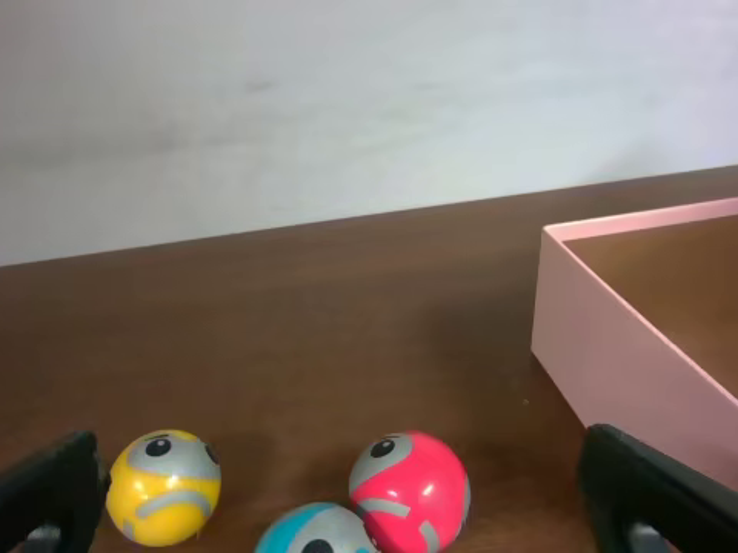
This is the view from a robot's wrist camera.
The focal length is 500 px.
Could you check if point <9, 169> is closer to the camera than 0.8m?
Yep
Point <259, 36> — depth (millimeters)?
524mm
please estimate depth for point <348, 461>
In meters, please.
0.31m
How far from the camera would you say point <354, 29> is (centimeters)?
53cm
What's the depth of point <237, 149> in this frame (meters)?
0.57m
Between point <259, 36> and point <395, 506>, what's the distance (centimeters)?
49cm
